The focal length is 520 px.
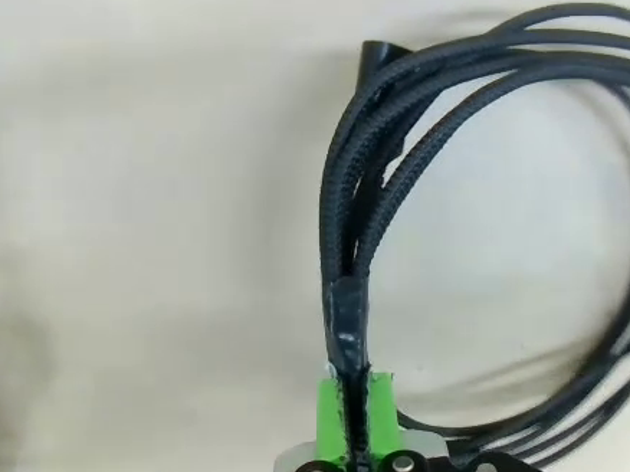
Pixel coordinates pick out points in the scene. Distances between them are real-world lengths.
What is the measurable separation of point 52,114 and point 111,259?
61 mm

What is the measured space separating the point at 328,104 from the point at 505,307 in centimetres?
10.7

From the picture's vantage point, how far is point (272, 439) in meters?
0.22

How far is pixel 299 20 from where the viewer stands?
17.1 cm

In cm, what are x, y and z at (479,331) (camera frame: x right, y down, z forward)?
(6.7, 3.9, 20.5)

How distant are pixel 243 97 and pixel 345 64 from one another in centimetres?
3.7

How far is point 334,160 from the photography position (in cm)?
14.7

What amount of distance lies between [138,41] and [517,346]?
7.58 inches

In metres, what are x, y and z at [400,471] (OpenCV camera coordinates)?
(0.017, 0.049, 0.099)

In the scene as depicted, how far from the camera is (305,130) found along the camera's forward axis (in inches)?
7.16

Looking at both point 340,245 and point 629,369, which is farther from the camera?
point 629,369

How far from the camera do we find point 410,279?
0.649 feet

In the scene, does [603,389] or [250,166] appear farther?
[603,389]

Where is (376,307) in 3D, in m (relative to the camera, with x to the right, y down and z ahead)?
(0.024, 0.028, 0.200)

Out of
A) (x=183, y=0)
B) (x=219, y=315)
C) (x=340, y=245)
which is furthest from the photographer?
(x=219, y=315)

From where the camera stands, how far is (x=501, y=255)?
0.20 meters

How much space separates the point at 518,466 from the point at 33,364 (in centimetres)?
20.2

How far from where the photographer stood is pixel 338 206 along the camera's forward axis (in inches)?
5.70

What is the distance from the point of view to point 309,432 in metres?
0.22

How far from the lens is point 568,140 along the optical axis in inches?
7.22

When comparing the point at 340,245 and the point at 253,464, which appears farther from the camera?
the point at 253,464

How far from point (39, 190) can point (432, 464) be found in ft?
0.56

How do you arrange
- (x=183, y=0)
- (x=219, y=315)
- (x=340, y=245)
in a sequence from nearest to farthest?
(x=340, y=245) → (x=183, y=0) → (x=219, y=315)
